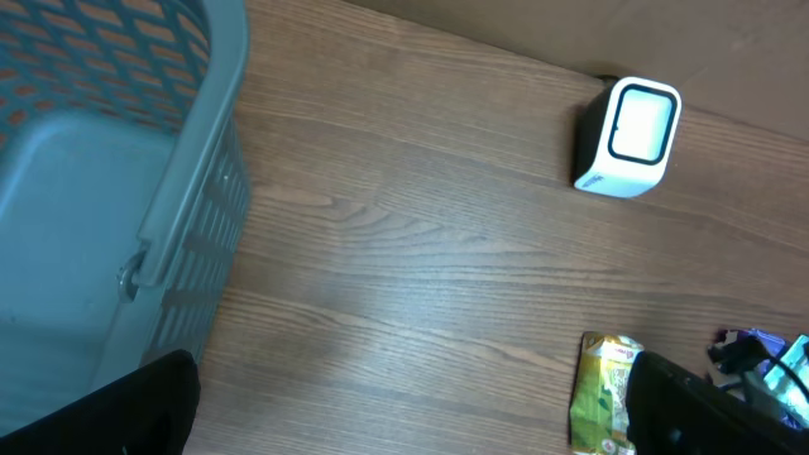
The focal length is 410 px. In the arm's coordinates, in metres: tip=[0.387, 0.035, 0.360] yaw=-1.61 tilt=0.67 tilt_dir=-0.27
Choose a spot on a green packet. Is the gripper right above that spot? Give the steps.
Green packet: at (599, 418)
Going straight down, the gripper lands at: (343, 323)
Error right in the picture ~ 0.278 m
Error up in the picture ~ -0.099 m
Picture right, in the arm's axes = (cos(yaw), sin(yaw)) = (cos(-1.61), sin(-1.61)) = (-0.039, -0.999)
Picture up, in the arm's axes = (-sin(yaw), cos(yaw)) = (0.999, -0.039)
Move = error right * picture right + error up * picture up = 0.278 * (-0.039, -0.999) + (-0.099) * (0.999, -0.039) = (-0.110, -0.274) m
New position = tip + move = (0.387, 0.035) + (-0.110, -0.274) = (0.277, -0.239) m
Length of the move = sqrt((-0.110)**2 + (-0.274)**2) = 0.295 m
Lined up (within 0.02 m)? 0.295 >= 0.02, so no
